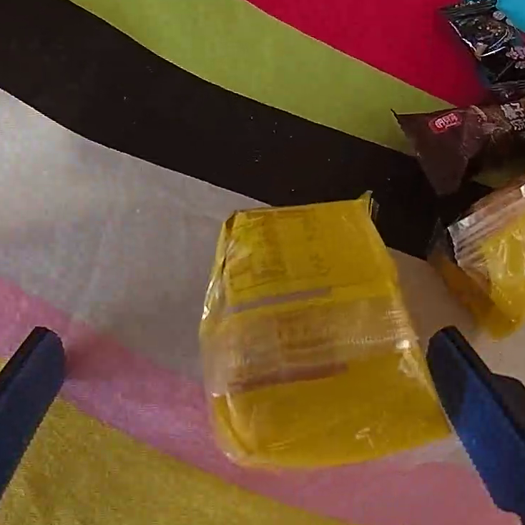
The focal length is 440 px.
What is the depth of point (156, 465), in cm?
9.7
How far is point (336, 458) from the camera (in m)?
0.076
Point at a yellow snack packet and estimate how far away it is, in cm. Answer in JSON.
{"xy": [315, 335], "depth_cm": 8.3}
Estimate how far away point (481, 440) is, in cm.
7.5
